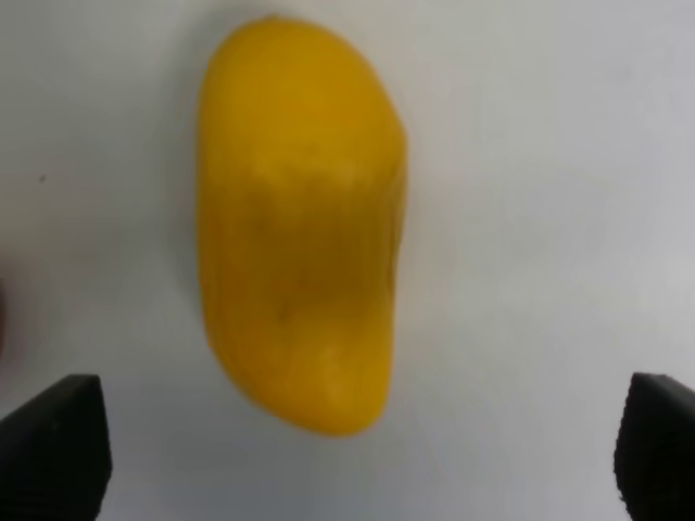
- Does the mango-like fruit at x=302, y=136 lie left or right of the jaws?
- left
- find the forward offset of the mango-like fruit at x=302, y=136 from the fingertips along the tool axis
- about 2.7 in
